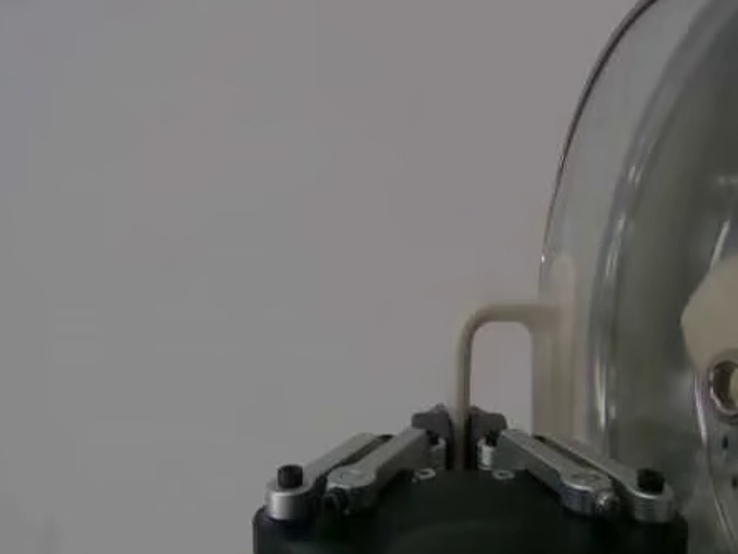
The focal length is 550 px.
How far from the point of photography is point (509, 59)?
453 millimetres

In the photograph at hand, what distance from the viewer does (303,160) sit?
44.8 cm

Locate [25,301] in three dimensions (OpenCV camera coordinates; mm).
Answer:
(-258, 19, 439)

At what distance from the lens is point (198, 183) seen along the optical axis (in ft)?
1.461

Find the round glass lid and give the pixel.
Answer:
[639, 230]

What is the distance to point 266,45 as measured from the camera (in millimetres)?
453

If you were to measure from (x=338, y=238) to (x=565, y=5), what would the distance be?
27.7 cm

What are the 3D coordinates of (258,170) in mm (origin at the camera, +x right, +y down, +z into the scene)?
(-86, -84, 447)

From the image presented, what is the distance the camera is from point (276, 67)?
17.78 inches

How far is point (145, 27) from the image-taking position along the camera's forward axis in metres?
0.443

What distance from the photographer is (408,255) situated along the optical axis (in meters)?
0.445

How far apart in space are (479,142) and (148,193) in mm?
264

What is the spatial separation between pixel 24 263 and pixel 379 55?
12.52 inches

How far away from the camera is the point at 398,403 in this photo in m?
0.441

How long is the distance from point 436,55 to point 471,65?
1.18 inches
